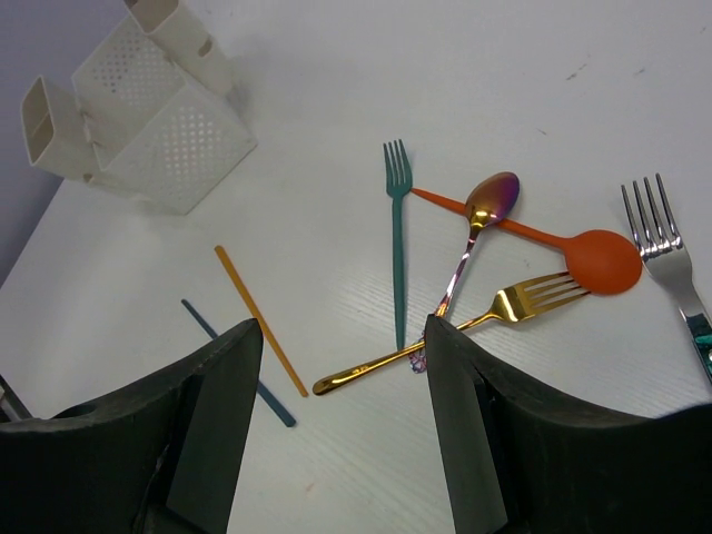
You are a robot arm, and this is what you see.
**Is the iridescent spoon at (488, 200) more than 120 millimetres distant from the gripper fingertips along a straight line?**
yes

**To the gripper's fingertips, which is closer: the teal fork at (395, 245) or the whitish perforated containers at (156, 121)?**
teal fork

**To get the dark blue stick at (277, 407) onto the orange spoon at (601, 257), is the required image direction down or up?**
up

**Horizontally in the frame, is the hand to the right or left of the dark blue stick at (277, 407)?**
right

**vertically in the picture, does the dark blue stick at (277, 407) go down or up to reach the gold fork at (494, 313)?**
up

